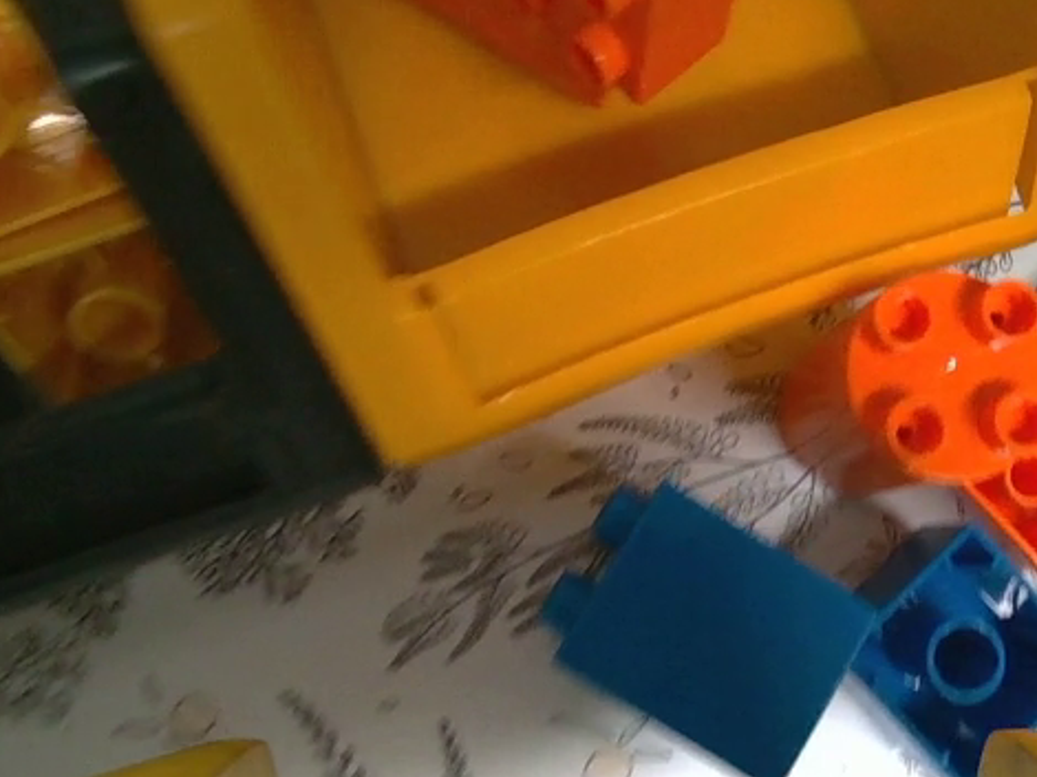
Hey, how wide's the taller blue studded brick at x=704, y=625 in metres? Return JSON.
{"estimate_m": 0.038}
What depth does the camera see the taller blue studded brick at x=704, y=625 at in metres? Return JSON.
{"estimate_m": 0.126}
